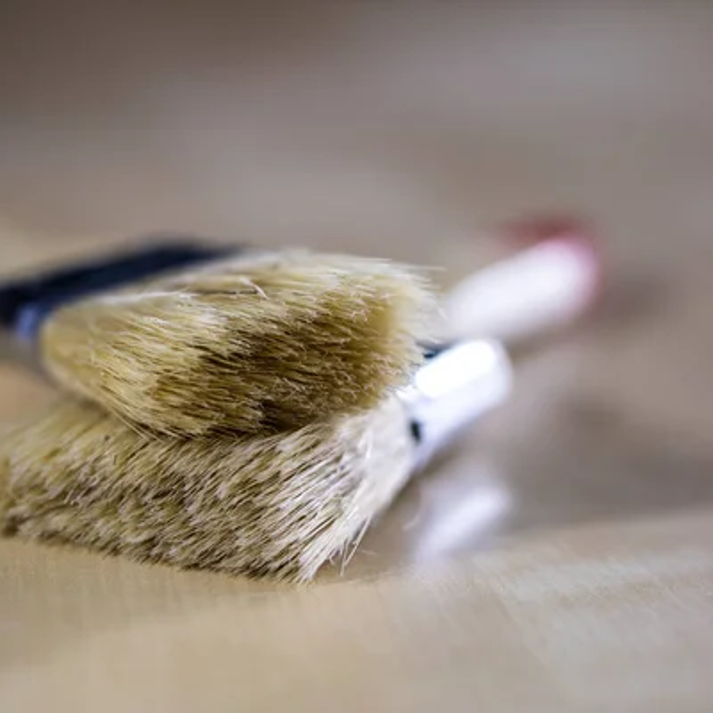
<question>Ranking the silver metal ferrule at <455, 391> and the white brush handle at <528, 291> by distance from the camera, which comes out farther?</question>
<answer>white brush handle</answer>
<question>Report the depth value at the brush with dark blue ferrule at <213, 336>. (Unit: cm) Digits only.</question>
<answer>30</answer>
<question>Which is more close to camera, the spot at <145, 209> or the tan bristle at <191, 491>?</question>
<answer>tan bristle at <191, 491></answer>
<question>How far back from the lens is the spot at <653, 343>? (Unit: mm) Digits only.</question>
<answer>391</answer>
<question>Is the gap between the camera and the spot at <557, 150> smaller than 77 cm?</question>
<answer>Yep.</answer>
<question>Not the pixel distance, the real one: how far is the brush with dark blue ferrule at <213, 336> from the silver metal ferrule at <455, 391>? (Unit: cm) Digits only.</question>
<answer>5</answer>
